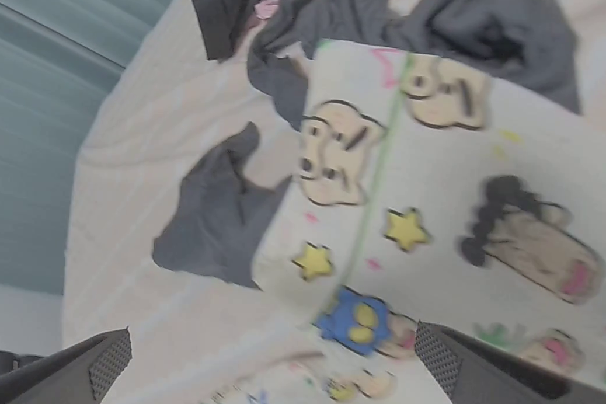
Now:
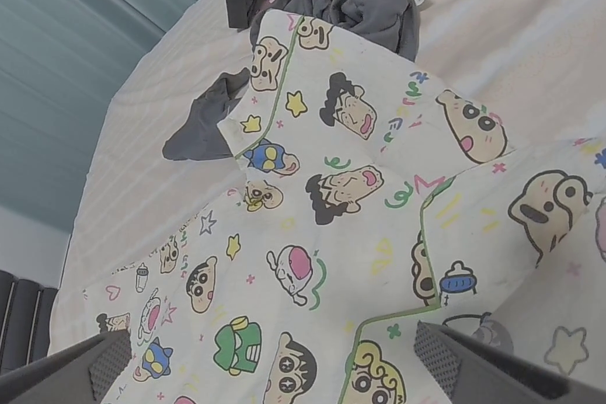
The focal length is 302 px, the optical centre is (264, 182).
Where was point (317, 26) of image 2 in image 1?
[451, 77]
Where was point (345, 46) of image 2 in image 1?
[526, 125]
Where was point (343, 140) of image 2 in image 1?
[506, 292]
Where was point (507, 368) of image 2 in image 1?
on the gripper
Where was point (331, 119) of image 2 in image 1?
[484, 257]
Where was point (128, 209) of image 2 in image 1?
[123, 325]
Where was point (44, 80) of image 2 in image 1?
[1, 142]
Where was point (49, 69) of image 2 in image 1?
[5, 130]
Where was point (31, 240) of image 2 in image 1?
[24, 311]
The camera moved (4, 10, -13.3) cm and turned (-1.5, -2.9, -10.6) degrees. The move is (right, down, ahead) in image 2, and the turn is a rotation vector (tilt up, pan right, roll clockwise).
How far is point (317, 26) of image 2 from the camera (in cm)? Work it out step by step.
Match in image 1: (451, 77)
Lens distortion: too large to triangulate
Estimated depth ≈ 23.0 cm
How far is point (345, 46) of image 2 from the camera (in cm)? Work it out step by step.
Match in image 1: (526, 125)
Lens distortion: too large to triangulate
Estimated depth ≈ 21.6 cm
